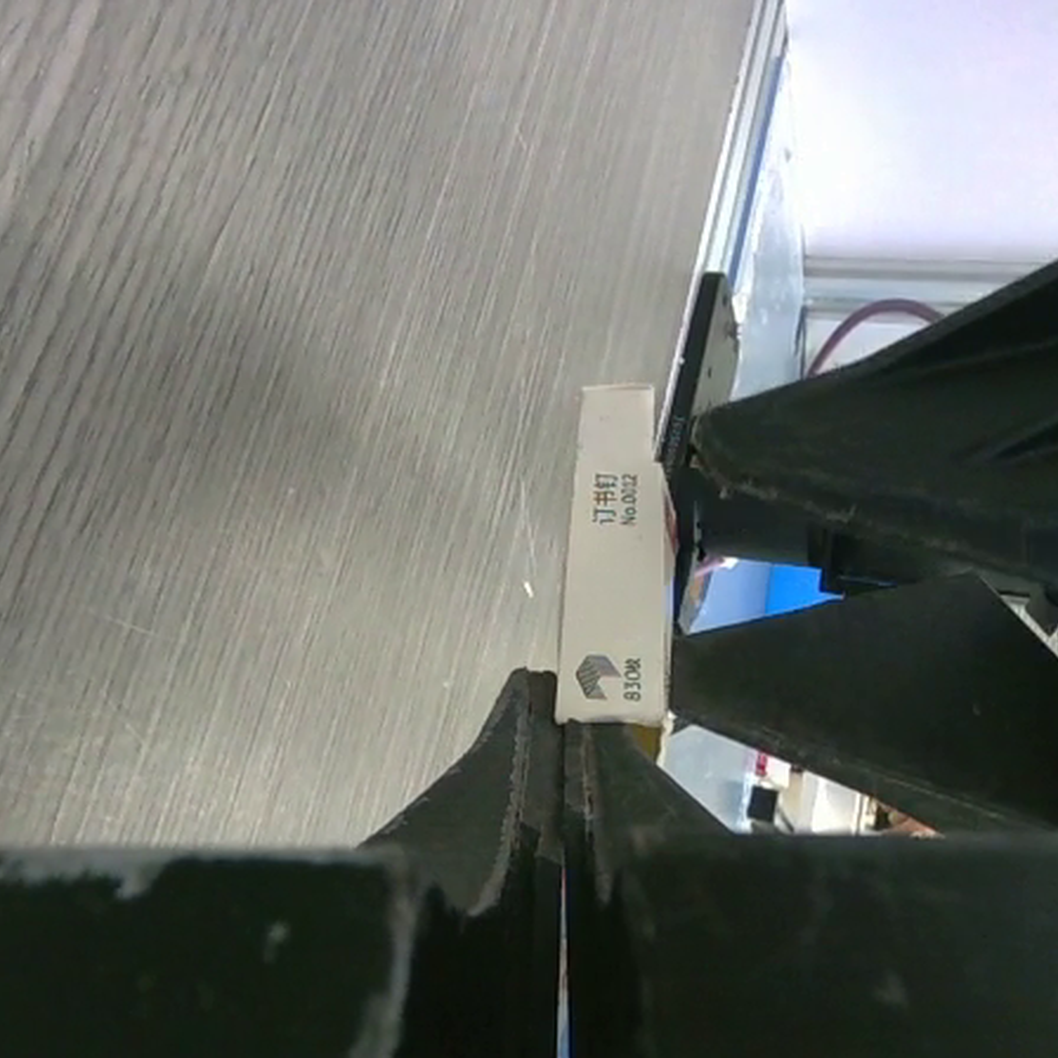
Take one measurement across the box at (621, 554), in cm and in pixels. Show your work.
True span ≈ 1.6 cm
Edges: (569, 552), (672, 557)
Apparent span = √((672 - 569)² + (557 - 552)²) = 103 px
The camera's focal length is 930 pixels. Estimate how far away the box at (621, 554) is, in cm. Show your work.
Distance = focal length · true span / apparent span = 930 · 1.6 / 103 = 14.4 cm
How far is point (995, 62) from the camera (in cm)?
54.0
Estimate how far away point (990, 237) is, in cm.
66.7
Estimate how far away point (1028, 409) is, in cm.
13.1
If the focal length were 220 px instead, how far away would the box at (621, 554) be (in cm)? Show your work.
Distance = focal length · true span / apparent span = 220 · 1.6 / 103 = 3.4 cm
